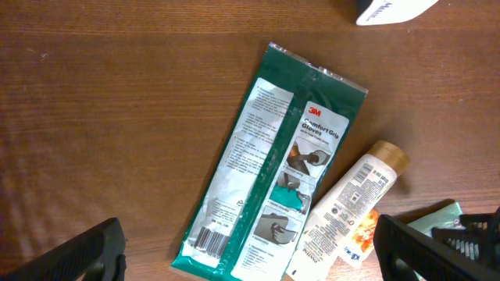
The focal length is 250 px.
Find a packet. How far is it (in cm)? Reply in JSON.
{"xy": [302, 102], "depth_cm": 31.9}
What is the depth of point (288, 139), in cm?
31.7
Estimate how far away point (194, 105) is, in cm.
31.5
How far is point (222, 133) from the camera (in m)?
0.322
